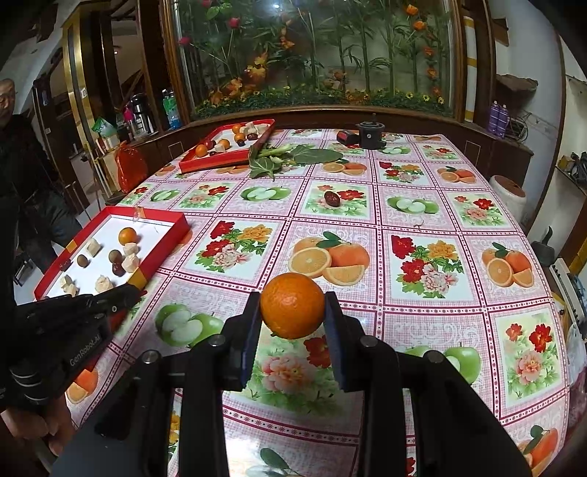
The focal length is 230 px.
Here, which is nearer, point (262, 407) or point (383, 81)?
point (262, 407)

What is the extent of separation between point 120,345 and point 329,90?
1.43m

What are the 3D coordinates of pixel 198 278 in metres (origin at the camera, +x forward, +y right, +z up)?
(0.248, -0.108, -0.043)

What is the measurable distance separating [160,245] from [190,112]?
1.48m

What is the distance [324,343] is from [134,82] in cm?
233.0

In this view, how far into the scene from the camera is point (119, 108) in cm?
138.9

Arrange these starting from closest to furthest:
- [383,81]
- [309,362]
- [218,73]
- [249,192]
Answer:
[309,362], [249,192], [383,81], [218,73]

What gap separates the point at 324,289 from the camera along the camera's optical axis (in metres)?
0.22

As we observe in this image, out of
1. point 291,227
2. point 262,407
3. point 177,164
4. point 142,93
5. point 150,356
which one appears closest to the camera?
point 150,356

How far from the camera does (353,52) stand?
3.008 ft

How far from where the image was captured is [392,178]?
1.241 feet

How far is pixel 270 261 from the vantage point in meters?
0.26

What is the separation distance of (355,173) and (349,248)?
20.3 centimetres

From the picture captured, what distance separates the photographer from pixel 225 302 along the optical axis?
22.0 cm

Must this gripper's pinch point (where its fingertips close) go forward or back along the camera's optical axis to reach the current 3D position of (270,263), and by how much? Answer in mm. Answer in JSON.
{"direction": "forward", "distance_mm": 126}

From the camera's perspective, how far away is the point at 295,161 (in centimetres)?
45.7

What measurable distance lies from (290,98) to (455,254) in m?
1.31

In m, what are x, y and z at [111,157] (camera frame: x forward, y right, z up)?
(1.123, -1.253, 0.593)

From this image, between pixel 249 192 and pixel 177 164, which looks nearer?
pixel 249 192

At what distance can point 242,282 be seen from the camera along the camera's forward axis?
0.783ft

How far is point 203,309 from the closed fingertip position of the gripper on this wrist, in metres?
0.13

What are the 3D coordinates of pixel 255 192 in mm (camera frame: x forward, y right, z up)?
(378, -60, 84)

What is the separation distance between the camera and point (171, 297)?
229mm

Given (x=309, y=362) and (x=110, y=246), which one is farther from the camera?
(x=110, y=246)

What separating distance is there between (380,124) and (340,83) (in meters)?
0.88

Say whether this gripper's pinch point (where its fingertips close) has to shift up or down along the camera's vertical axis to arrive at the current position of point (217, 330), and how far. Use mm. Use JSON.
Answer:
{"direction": "down", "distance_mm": 48}

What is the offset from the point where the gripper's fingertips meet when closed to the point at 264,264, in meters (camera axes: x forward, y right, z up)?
(0.127, -0.031, 0.012)
